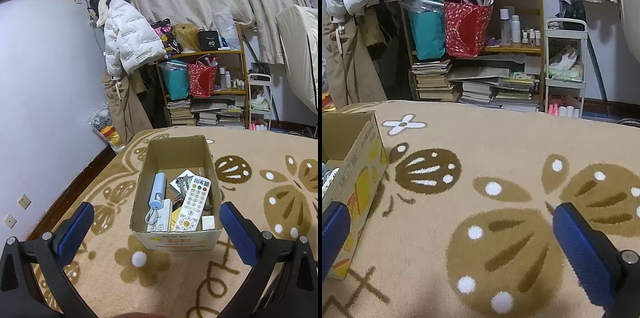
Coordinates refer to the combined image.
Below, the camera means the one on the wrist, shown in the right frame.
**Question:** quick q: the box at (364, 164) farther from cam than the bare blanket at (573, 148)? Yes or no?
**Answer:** No.

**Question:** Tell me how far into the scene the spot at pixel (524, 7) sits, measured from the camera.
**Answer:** 110.5 cm.

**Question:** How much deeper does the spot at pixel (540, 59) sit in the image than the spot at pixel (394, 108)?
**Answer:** 43.8 cm.

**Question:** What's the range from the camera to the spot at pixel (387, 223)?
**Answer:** 33.8 cm.

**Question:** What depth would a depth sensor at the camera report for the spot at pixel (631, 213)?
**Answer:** 31.9 cm.

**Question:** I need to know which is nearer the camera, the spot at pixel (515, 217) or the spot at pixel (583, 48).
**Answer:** The spot at pixel (515, 217).

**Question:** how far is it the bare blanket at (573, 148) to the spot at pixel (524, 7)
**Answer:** 100.0 cm.

